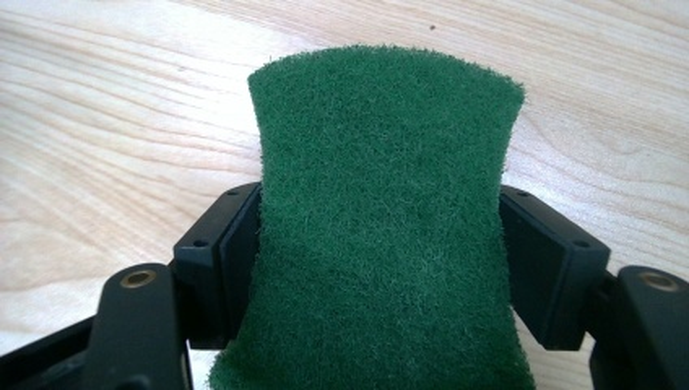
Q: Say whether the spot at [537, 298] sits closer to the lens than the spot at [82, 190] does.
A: yes
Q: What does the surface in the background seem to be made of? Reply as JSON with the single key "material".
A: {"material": "wood or a wood-look laminate"}
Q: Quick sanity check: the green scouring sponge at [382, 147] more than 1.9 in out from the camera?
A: yes
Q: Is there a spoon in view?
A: No, there isn't.
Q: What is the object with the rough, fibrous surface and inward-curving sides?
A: It looks like a green scouring sponge or scrub pad.
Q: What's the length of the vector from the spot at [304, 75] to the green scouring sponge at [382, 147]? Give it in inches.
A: 1.0 in
